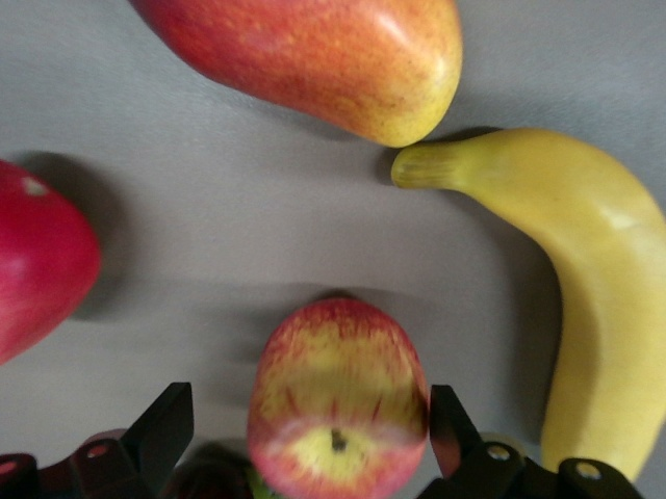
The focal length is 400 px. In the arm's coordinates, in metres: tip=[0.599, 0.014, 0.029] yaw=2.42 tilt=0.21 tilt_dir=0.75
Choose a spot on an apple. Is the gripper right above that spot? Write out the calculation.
Apple: pixel (338, 400)
Where the gripper would land: (311, 406)
Gap right in the picture ≈ 0.012 m
Gap up in the picture ≈ 0.023 m
Picture right, in the arm's axes = (cos(yaw), sin(yaw)) = (cos(2.42), sin(2.42)) = (-0.751, 0.661)
Picture up, in the arm's axes = (-sin(yaw), cos(yaw)) = (-0.661, -0.751)
Move = gap right × picture right + gap up × picture up = 0.012 × (-0.751, 0.661) + 0.023 × (-0.661, -0.751) = (-0.024, -0.009) m
Target = tip + move = (0.599, 0.014) + (-0.024, -0.009) = (0.575, 0.005) m
Length of the move = √((-0.024)² + (-0.009)²) = 0.026 m
Lined up (within 0.02 m)? 0.026 ≥ 0.02, so no
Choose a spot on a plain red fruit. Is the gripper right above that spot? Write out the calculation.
Plain red fruit: pixel (36, 270)
Where the gripper would land: (311, 406)
Gap right in the picture ≈ -0.087 m
Gap up in the picture ≈ 0.065 m
Picture right, in the arm's axes = (cos(yaw), sin(yaw)) = (cos(2.42), sin(2.42)) = (-0.751, 0.661)
Picture up, in the arm's axes = (-sin(yaw), cos(yaw)) = (-0.661, -0.751)
Move = gap right × picture right + gap up × picture up = -0.087 × (-0.751, 0.661) + 0.065 × (-0.661, -0.751) = (0.022, -0.106) m
Target = tip + move = (0.599, 0.014) + (0.022, -0.106) = (0.621, -0.092) m
Length of the move = √(0.022² + (-0.106)²) = 0.108 m
Lined up (within 0.02 m)? 0.108 ≥ 0.02, so no
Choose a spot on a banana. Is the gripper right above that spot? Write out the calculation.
Banana: pixel (598, 301)
Where the gripper would land: (311, 406)
Gap right in the picture ≈ 0.109 m
Gap up in the picture ≈ 0.044 m
Picture right, in the arm's axes = (cos(yaw), sin(yaw)) = (cos(2.42), sin(2.42)) = (-0.751, 0.661)
Picture up, in the arm's axes = (-sin(yaw), cos(yaw)) = (-0.661, -0.751)
Move = gap right × picture right + gap up × picture up = 0.109 × (-0.751, 0.661) + 0.044 × (-0.661, -0.751) = (-0.111, 0.039) m
Target = tip + move = (0.599, 0.014) + (-0.111, 0.039) = (0.488, 0.053) m
Length of the move = √((-0.111)² + 0.039²) = 0.118 m
Lined up (within 0.02 m)? 0.118 ≥ 0.02, so no
